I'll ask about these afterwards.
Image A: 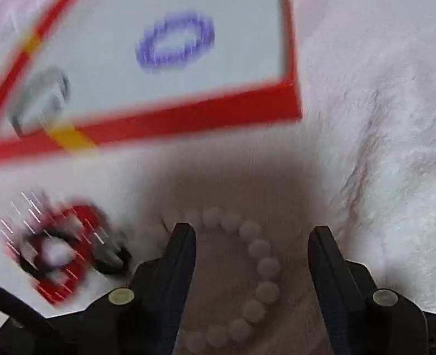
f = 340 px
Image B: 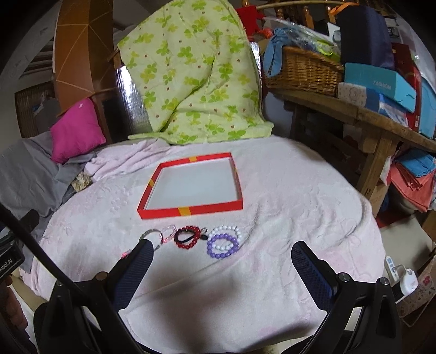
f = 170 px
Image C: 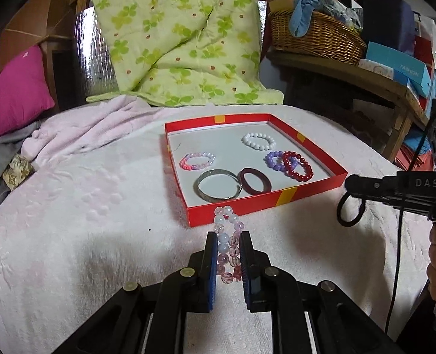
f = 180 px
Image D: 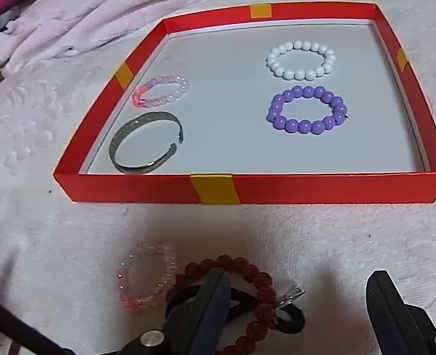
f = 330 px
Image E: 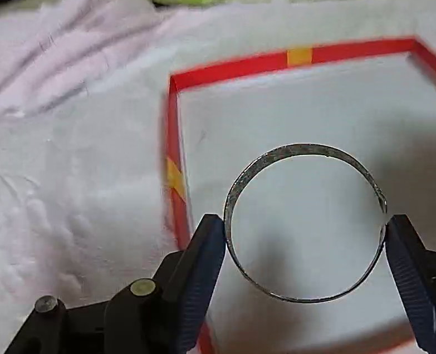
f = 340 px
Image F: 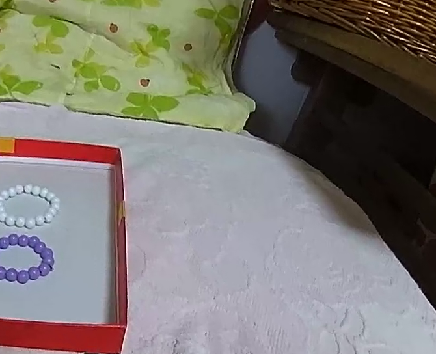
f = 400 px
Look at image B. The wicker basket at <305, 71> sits 0.528 m from the camera.
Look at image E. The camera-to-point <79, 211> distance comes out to 0.253 m.
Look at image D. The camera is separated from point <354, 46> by 0.297 m.
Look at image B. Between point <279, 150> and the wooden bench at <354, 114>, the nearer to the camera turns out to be the wooden bench at <354, 114>.
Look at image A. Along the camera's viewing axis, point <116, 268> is 0.156 m out.
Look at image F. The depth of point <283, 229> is 0.467 m.
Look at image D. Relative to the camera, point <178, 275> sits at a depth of 0.176 m.
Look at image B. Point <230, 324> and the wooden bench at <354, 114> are 0.569 m apart.
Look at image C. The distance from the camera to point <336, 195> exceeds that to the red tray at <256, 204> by 0.039 m.
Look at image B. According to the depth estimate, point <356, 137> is 0.597 m from the camera.
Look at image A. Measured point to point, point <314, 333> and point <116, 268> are 0.095 m apart.
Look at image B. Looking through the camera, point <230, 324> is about 0.203 m away.
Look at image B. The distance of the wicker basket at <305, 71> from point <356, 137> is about 0.404 m.
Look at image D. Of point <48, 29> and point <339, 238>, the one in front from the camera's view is point <339, 238>.
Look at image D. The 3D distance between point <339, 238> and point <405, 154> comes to 0.082 m.
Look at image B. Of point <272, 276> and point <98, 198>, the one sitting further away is point <98, 198>.
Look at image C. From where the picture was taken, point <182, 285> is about 0.067 m away.
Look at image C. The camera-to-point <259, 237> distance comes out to 0.192 m.
